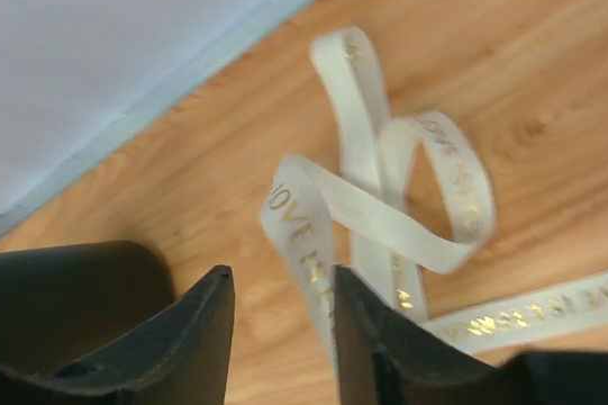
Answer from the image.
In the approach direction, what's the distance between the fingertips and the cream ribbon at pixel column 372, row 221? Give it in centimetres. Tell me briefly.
That'd be 11.0 cm.
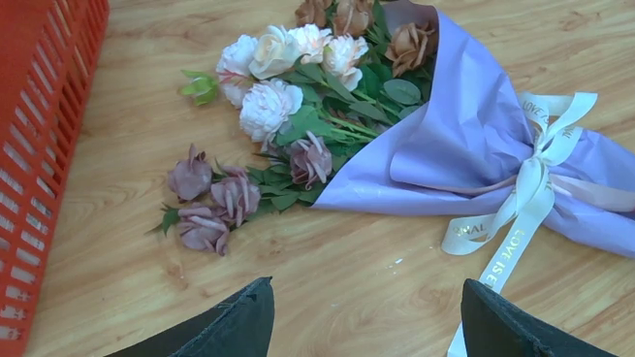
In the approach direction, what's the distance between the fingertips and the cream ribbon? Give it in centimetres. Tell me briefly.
That'd be 20.8 cm.
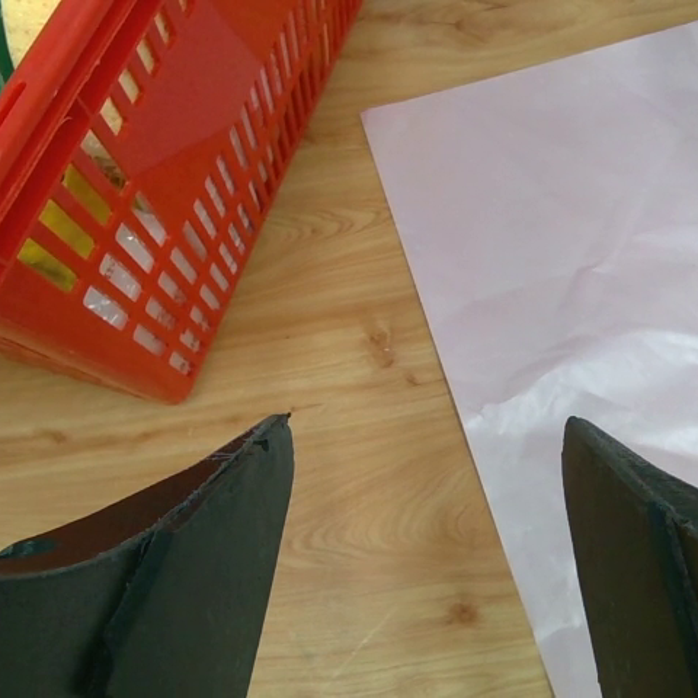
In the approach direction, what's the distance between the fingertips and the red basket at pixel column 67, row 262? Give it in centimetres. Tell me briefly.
That'd be 8.9 cm.
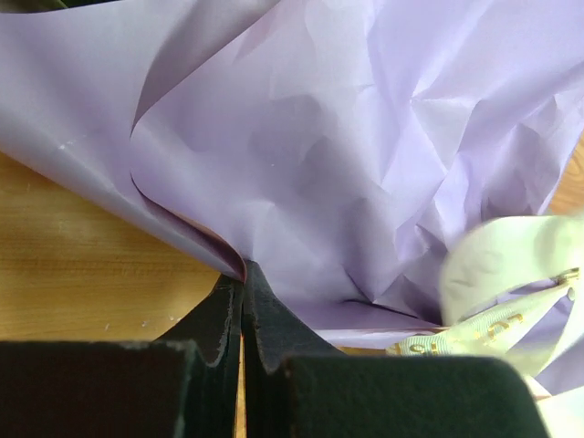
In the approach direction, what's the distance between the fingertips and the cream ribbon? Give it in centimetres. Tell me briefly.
That'd be 1.5 cm.
